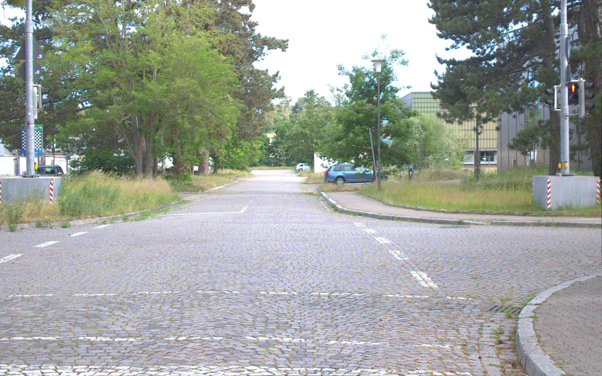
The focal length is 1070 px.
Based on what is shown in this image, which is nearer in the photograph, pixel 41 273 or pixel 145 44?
pixel 41 273

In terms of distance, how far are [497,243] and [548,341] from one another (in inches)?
429

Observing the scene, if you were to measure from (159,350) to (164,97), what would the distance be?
48.4 meters

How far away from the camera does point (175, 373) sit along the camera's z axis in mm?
7896

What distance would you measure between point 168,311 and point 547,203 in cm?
1967

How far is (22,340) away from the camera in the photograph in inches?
363

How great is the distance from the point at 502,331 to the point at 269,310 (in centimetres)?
240

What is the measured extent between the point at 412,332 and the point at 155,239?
11456mm

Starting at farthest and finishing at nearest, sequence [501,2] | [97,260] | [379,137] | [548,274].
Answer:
[379,137] → [501,2] → [97,260] → [548,274]

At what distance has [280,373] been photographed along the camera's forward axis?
314 inches

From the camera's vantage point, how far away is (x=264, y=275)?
13912 mm

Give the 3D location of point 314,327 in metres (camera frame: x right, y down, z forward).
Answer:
(0.14, 1.32, 9.94)

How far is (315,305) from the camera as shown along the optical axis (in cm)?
1156

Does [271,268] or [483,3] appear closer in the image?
[271,268]

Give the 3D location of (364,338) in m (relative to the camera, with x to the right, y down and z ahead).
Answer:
(0.58, 1.36, 9.50)

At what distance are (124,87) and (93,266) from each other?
4528 centimetres

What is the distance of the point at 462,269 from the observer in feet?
49.1

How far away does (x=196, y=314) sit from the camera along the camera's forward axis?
10710 millimetres

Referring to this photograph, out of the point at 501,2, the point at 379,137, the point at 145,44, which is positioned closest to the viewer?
the point at 501,2

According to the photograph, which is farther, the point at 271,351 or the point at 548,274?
the point at 548,274

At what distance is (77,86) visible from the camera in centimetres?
6564

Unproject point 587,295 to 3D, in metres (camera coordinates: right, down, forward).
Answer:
(3.19, 1.23, 11.87)

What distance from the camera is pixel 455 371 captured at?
26.8 feet
